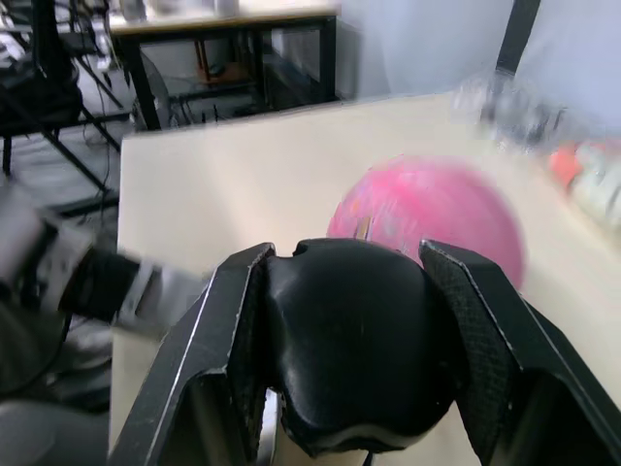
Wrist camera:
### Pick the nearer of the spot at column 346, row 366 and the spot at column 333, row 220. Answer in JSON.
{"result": "spot at column 346, row 366"}

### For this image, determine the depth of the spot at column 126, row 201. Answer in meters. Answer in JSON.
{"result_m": 0.575}

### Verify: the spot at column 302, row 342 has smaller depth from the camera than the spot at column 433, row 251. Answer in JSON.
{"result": true}

